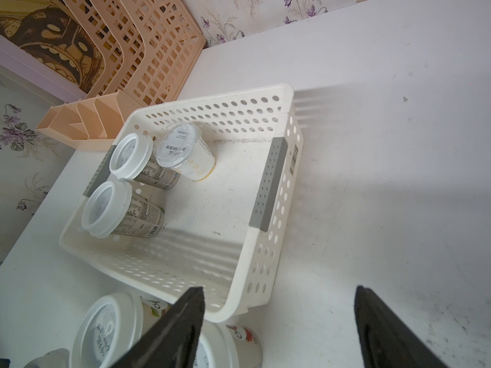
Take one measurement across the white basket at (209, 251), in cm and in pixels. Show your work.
Physical span ≈ 21.7 cm
Opposite edges: (152, 295), (245, 90)
Apparent span = √((245 - 152)² + (295 - 90)²) = 225 px
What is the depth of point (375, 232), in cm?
20.6
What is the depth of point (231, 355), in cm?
14.6
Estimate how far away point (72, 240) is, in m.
0.281
